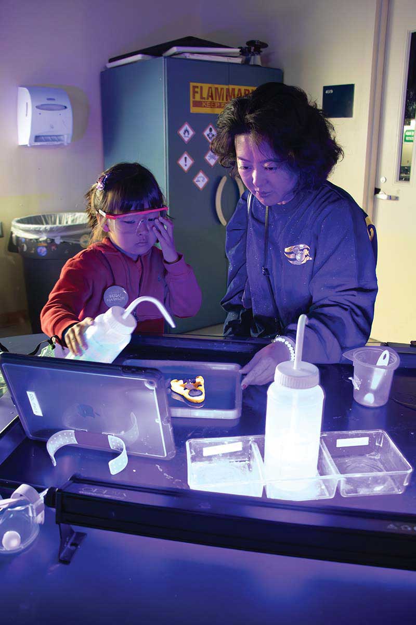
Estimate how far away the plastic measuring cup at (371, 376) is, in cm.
101.2
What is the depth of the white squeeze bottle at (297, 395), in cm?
74.6
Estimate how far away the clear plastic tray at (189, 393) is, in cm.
103.7
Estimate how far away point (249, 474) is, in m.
0.798
